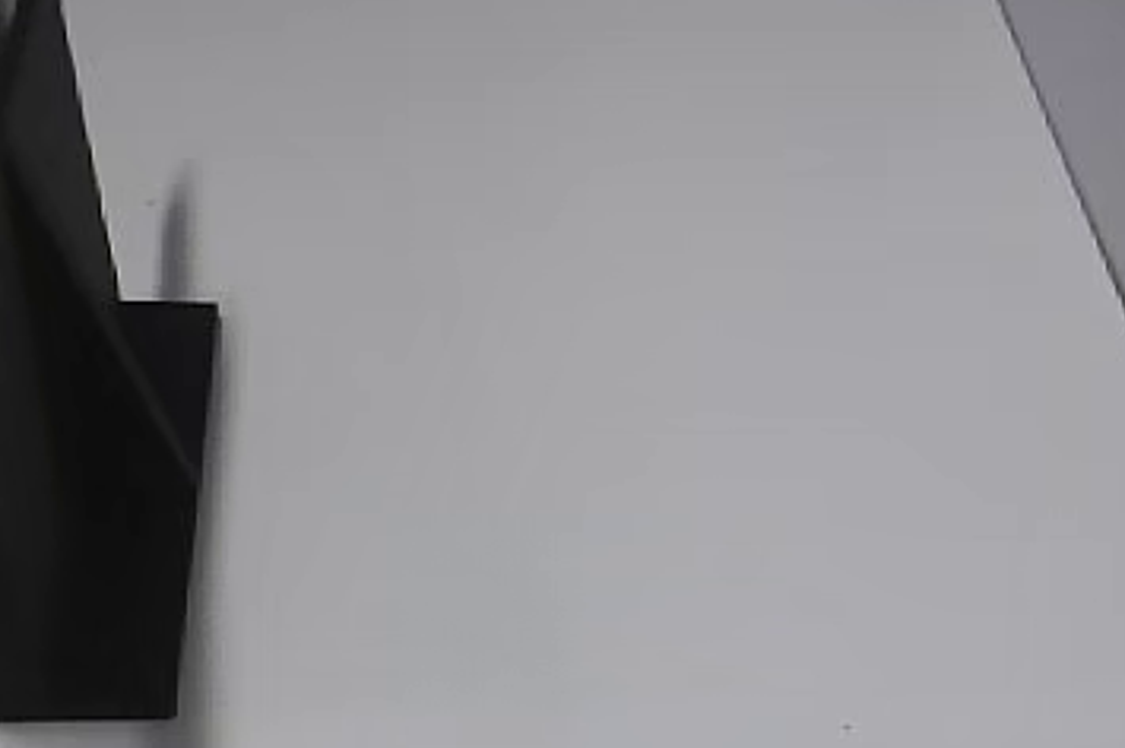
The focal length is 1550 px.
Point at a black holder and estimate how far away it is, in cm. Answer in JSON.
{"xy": [52, 473], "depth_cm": 38.8}
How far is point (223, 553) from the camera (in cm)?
43.3
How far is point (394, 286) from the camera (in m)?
0.504
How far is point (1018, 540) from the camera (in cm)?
45.8
